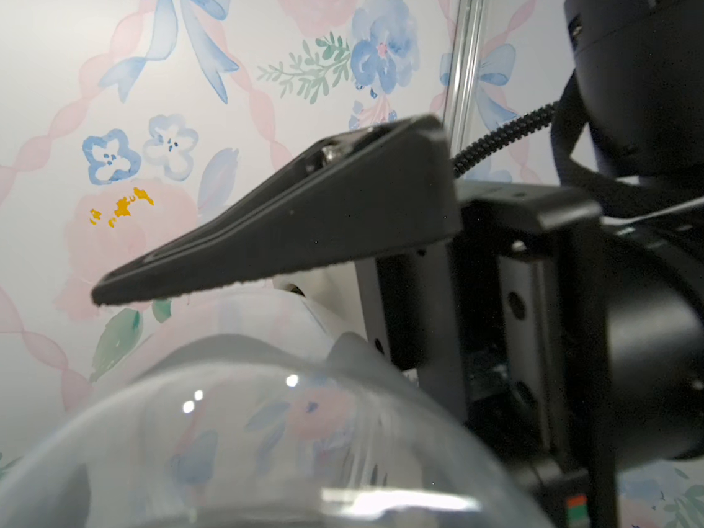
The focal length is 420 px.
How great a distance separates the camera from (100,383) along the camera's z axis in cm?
45.0

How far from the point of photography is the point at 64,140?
37.2cm

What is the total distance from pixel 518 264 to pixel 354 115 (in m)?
0.590

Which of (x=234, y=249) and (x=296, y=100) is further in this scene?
(x=296, y=100)

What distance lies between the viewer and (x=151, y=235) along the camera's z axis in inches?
18.05

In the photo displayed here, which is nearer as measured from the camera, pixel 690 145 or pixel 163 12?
pixel 690 145

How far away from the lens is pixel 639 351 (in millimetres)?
108

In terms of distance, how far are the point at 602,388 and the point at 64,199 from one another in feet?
1.513

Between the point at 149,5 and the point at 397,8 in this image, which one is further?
the point at 397,8

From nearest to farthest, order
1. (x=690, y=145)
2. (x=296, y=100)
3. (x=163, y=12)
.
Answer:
(x=690, y=145)
(x=163, y=12)
(x=296, y=100)

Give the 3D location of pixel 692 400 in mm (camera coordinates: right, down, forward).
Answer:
(71, 27, 112)

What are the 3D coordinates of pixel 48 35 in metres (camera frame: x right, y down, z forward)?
(-0.299, -0.213, 0.344)

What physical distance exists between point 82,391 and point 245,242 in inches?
19.07

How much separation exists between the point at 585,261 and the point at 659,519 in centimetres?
71.9

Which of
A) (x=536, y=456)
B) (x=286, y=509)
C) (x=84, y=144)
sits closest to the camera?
(x=286, y=509)

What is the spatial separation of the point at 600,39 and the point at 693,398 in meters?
0.093

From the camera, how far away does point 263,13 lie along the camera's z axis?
1.650 ft

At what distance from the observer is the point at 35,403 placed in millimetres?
404

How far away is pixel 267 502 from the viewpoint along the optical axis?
7.1 centimetres

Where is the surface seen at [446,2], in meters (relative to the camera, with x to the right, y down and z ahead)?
(0.153, -0.416, 0.729)

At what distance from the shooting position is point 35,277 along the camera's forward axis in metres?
0.378

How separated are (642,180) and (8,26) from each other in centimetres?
48.0

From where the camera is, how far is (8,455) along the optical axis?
396 millimetres
